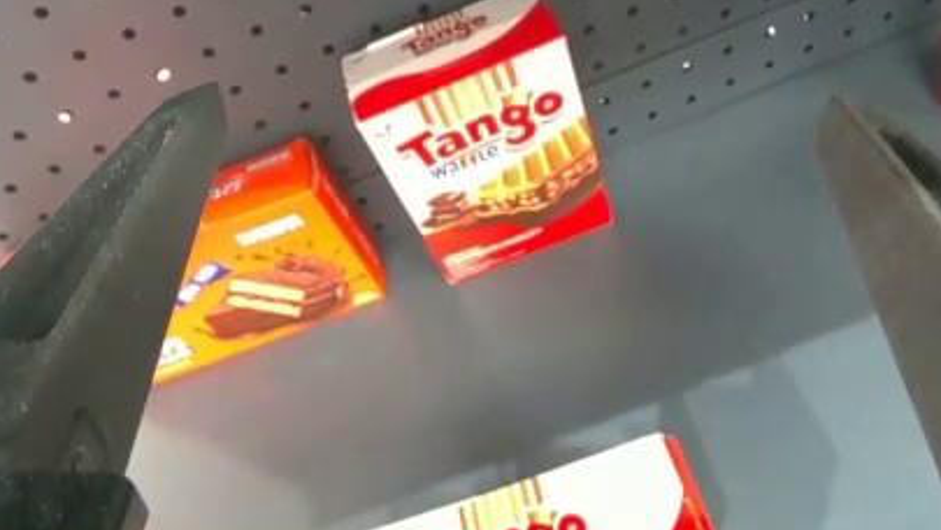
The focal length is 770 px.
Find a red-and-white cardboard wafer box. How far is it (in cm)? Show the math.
Pixel: (463, 89)
Opposite edges: (383, 173), (578, 98)
Size in the image = √((578 − 383)² + (173 − 98)²) = 209 px
True size ≈ 8.8 cm
Depth = focal length × true size / size in the image = 770 × 8.8 / 209 = 32.4 cm
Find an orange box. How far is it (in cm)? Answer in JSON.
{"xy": [282, 266], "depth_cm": 35.4}
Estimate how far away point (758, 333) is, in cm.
34.3
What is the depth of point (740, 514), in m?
0.295
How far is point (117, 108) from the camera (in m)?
0.320
